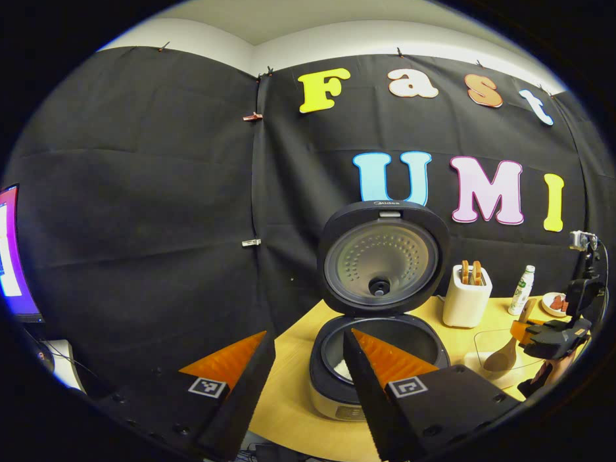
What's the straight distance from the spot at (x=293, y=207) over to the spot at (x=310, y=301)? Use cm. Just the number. 54.6
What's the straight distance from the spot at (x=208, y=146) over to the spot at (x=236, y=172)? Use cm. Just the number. 20.1
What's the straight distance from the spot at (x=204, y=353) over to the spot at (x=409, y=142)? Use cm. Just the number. 135.3
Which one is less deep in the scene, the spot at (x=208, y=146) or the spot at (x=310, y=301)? spot at (x=208, y=146)
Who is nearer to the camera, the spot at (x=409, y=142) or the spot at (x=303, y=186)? spot at (x=409, y=142)
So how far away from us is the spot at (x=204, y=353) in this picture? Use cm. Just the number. 68.8
